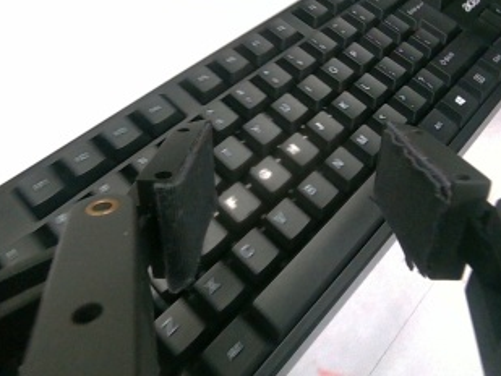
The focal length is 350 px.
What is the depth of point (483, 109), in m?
0.19
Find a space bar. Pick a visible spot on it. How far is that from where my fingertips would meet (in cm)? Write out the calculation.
Where the fingertips would meet: pixel (288, 166), depth ≈ 10.8 cm
Space bar: pixel (287, 297), depth ≈ 13.0 cm
Forward = object depth - fingertip depth = 13.0 - 10.8 = 2.2 cm
Right of the fingertips ≈ 0.1 cm
Down from the fingertips ≈ 4.8 cm
Total distance = √(forward² + right² + down²) = √(2.2² + 0.1² + 4.8²) = 5.3 cm
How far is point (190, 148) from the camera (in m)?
0.10
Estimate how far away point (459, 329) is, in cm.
14.7
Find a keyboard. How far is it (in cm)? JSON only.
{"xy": [372, 55], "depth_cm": 19.3}
